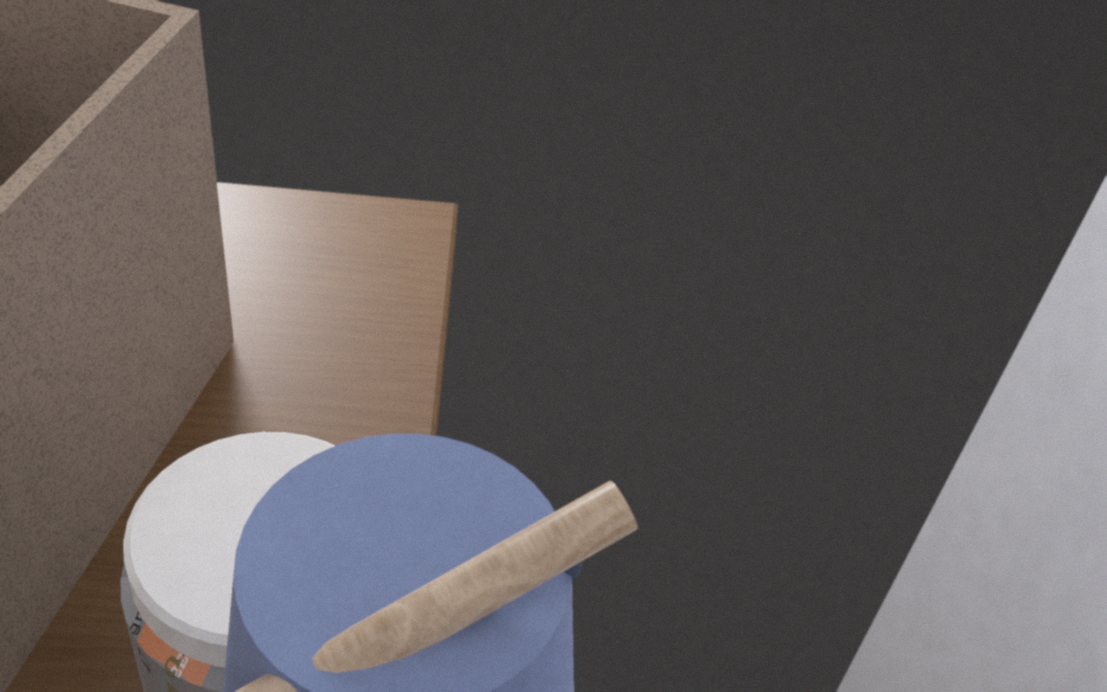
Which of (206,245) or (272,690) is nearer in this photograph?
(272,690)

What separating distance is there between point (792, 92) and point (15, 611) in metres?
2.00

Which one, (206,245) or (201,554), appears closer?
(201,554)

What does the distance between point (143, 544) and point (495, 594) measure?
0.560 feet

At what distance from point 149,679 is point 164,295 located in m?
0.18

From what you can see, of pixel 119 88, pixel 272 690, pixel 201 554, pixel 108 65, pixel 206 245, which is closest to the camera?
pixel 272 690

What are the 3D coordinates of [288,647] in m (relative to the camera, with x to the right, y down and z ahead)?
(-0.042, 0.047, 0.191)

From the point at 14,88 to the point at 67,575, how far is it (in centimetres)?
19.3

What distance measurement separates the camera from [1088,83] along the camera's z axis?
2.37m

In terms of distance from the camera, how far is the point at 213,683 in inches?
12.72

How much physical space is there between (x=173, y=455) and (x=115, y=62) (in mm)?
162

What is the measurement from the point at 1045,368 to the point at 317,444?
19.51 inches

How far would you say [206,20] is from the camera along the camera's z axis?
86.48 inches

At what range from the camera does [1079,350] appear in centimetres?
66.8

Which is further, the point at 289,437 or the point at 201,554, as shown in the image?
the point at 289,437

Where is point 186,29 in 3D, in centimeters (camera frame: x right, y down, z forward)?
(-13.3, -11.4, 44.0)

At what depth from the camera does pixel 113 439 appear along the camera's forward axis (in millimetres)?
465

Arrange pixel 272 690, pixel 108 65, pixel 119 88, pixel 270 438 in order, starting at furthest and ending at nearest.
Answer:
pixel 108 65 → pixel 119 88 → pixel 270 438 → pixel 272 690

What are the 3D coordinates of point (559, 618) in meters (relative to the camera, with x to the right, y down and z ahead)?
(0.001, 0.045, 0.200)

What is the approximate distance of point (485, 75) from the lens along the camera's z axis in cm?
216.4

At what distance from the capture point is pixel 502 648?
0.20 metres

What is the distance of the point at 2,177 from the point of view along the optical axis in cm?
51.9

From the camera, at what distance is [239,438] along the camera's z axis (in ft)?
1.18
